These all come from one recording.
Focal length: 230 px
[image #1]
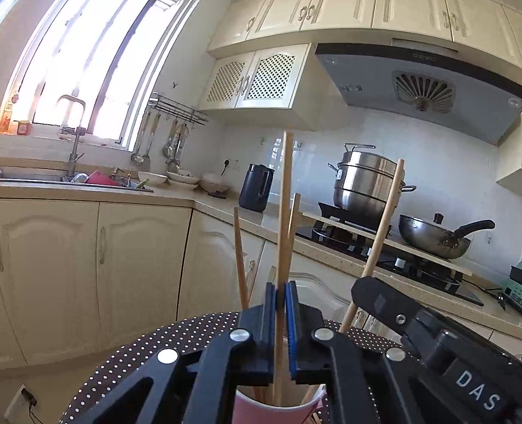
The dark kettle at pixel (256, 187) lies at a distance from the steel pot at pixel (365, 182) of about 21.1 inches.
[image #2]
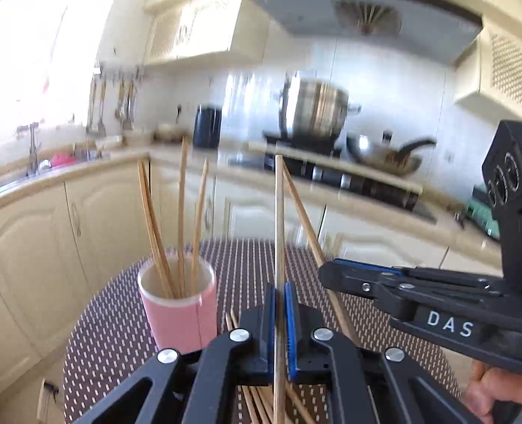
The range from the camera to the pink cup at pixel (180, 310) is 7.3 inches.
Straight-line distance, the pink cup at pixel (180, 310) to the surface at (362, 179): 31.5 inches.
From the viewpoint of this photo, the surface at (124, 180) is 34.7 inches away.
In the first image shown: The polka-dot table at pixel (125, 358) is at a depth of 7.7 inches.
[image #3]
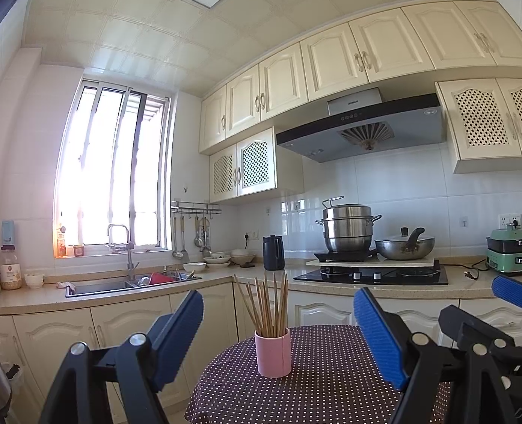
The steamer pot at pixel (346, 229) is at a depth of 44.3 inches.
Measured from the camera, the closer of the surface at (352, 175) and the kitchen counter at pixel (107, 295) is the kitchen counter at pixel (107, 295).
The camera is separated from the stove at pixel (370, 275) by 38.7 inches.
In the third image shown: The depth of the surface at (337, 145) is 52.7 inches.
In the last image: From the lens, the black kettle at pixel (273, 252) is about 59.3 inches away.
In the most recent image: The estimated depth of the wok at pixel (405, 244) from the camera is 33.6 inches.
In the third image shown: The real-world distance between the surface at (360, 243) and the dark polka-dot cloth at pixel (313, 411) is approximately 36.7 inches.
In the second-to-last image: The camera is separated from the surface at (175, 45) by 41.6 inches.
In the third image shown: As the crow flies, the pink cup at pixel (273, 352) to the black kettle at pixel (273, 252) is 42.2 inches.
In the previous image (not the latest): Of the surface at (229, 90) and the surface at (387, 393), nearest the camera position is the surface at (387, 393).
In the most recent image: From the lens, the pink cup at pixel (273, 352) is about 17.2 inches away.
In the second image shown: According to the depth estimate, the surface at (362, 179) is 31.9 inches from the camera.
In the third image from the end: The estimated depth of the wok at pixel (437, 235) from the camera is 23.2 inches.
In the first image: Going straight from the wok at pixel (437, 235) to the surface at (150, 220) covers 41.0 inches.
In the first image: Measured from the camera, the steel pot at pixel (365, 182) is 31.3 inches away.
